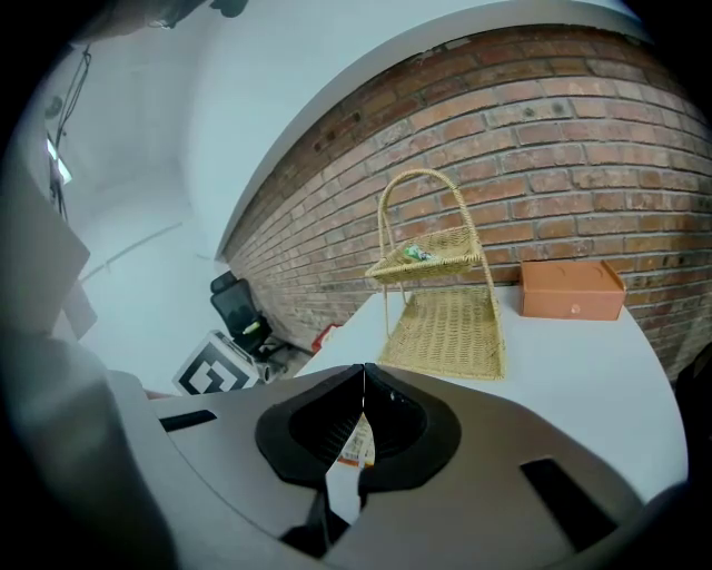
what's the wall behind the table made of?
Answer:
red-brown brick
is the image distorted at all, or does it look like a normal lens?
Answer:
strong fisheye distortion, dark corners
Can you measure point (207, 272) to the basket near (445, 323) (millimeters)? Roughly is fine.
Answer:
around 2850 millimetres
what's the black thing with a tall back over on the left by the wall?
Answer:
It's a black office chair.
which one is more distant point (515, 265) or point (246, 205)
Answer:
point (246, 205)
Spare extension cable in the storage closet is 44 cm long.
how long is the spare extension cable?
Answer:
44 cm
How far from the camera would you say the basket near (445, 323) is (millimeters)? Roughly is fine.
Answer:
around 369 millimetres
distance from camera to point (462, 356) (millimeters)? Roughly is fine.
Answer:
around 272 millimetres
